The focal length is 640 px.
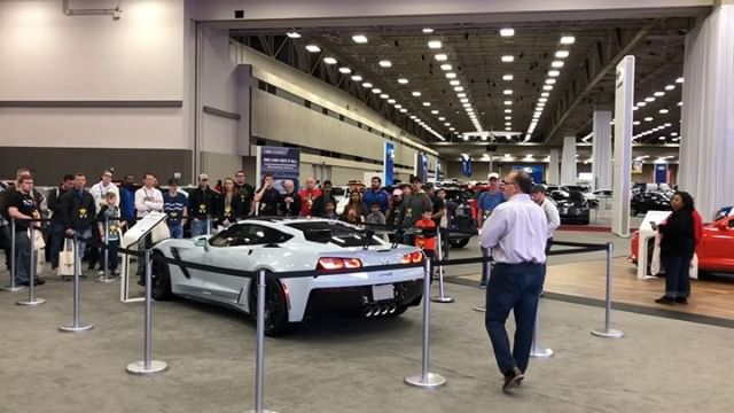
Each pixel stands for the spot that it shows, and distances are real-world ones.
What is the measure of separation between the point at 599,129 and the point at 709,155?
2022cm

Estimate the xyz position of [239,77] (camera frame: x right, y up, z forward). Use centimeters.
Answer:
(-409, 413, 2045)

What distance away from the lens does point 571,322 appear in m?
7.86

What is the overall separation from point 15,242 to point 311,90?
21.4 meters

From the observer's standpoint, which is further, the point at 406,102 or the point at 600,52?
the point at 406,102

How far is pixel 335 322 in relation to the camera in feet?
25.0

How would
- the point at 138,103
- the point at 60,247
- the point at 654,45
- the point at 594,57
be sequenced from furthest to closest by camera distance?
1. the point at 594,57
2. the point at 654,45
3. the point at 138,103
4. the point at 60,247

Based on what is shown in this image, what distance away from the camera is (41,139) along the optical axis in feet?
58.0

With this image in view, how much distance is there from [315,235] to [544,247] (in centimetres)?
283

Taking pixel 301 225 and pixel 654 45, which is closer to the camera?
pixel 301 225

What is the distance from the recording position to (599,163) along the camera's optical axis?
120 ft

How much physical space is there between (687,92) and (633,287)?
935 centimetres

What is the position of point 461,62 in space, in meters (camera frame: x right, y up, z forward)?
(4.13, 6.29, 27.92)

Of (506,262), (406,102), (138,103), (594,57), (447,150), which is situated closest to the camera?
(506,262)

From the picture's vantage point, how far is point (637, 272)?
12.3 m

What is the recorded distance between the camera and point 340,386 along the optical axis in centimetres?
523

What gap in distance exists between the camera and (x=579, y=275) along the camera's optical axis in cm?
1192

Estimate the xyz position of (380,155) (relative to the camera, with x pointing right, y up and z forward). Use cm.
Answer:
(98, 381, 4766)

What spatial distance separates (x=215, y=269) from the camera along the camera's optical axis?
16.2 feet

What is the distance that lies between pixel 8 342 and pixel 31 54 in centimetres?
1351

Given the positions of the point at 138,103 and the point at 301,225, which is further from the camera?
the point at 138,103

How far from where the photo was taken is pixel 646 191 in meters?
36.7

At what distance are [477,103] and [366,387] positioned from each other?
130 feet
